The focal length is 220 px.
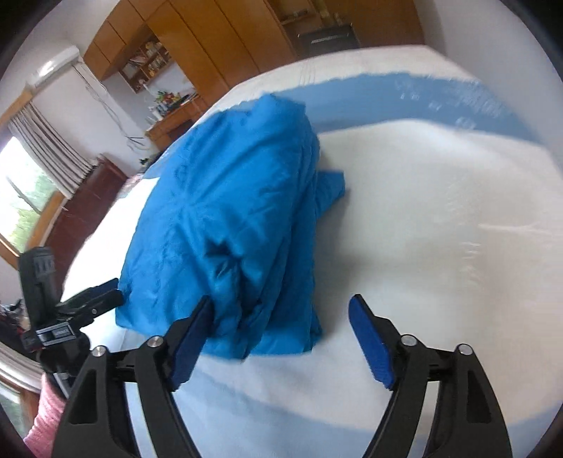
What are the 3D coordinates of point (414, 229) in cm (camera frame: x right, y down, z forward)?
(11.2, -0.8, 15.7)

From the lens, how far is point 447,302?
0.116 metres

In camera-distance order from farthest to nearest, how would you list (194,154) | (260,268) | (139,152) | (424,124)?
(139,152), (424,124), (194,154), (260,268)

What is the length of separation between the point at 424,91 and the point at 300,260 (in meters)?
0.410

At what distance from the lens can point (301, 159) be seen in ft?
0.488

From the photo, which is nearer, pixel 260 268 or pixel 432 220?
pixel 260 268

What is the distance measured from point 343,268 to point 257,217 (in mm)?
87

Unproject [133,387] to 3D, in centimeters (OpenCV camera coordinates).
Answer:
(-18.9, 18.8, 17.8)

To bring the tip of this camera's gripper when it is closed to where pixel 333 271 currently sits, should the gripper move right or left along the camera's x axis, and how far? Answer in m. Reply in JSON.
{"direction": "right", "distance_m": 0.041}

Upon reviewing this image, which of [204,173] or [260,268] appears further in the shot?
[204,173]

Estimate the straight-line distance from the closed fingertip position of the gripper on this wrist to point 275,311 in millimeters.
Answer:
10

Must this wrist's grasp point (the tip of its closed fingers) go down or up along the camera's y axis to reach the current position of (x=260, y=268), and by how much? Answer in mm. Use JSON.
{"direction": "up", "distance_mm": 21}

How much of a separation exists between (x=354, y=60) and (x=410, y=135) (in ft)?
1.829

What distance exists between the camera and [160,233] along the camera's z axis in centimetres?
16.0

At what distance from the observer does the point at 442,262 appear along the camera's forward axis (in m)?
0.132

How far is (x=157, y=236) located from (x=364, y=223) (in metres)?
0.181

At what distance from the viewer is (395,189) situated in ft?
0.610

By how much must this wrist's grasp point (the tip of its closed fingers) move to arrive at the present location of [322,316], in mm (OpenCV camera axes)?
(29, 21, 24)

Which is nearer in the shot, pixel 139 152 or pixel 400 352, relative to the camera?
pixel 400 352

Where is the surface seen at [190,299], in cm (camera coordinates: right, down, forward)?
(-5.3, 3.5, 11.4)

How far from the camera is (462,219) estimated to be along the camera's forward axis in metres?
0.139

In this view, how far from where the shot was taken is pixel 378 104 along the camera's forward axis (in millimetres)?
284

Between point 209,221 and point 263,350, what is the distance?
9.4 cm

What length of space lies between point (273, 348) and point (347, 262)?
8.8 centimetres

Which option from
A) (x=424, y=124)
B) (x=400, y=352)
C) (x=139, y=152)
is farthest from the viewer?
(x=139, y=152)

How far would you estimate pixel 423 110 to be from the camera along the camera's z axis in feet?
0.774

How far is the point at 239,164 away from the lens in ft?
0.463
